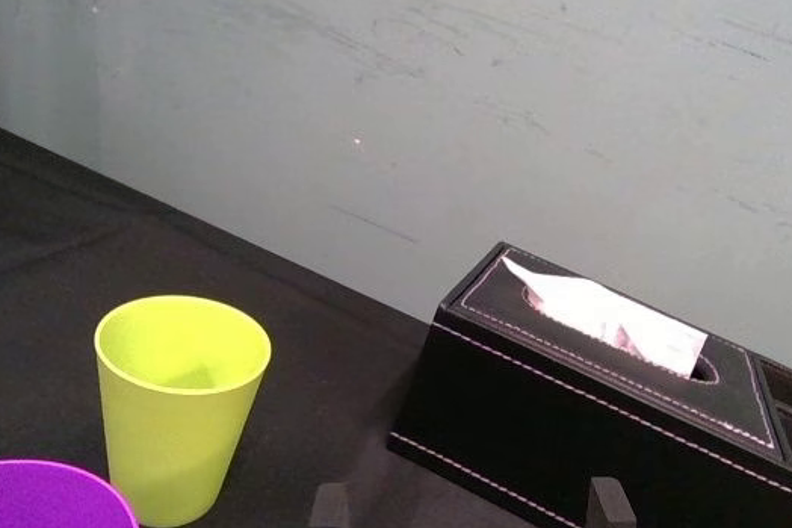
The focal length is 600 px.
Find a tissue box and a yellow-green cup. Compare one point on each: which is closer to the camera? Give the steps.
Tissue box: at (650, 451), depth ≈ 27.8 cm
Yellow-green cup: at (182, 406), depth ≈ 20.6 cm
Compare the depths: 20.6 < 27.8
Closer to the camera: yellow-green cup
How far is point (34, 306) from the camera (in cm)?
34.3
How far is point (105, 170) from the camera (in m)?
0.857
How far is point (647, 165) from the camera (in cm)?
61.1
